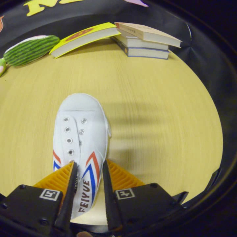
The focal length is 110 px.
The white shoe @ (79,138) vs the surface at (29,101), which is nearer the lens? The white shoe @ (79,138), by the look of it.
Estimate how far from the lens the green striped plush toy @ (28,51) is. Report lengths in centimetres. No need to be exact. Approximately 22 cm.
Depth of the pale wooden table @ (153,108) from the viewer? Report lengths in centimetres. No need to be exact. Estimated at 20 cm.
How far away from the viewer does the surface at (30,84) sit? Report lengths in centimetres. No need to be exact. Looks like 22 cm.
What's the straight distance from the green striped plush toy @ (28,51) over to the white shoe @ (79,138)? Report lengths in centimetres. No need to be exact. It's about 46 cm.
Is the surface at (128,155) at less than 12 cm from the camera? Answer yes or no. No
